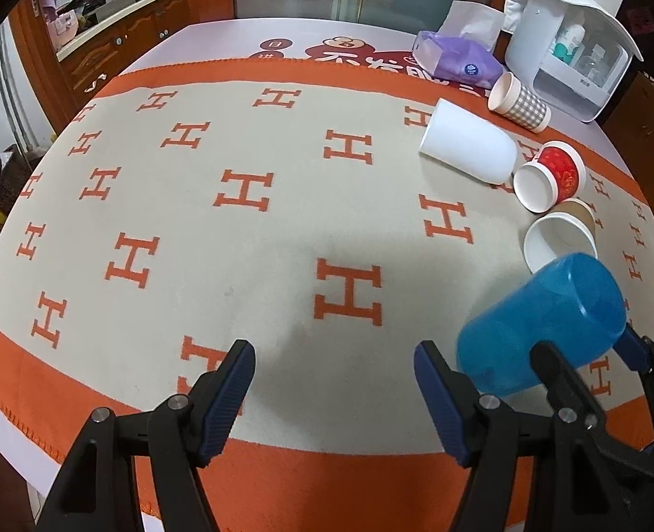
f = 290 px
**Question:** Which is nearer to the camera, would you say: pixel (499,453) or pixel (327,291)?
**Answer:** Pixel (499,453)

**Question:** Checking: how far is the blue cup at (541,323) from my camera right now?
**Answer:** 11.3 cm

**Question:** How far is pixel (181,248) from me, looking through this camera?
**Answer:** 21.0 cm

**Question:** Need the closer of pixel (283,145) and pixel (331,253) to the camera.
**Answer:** Pixel (331,253)

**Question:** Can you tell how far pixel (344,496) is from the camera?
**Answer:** 14.1 cm

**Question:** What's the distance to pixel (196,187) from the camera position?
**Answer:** 23.7 cm

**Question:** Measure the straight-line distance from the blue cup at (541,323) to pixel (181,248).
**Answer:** 24.7 cm

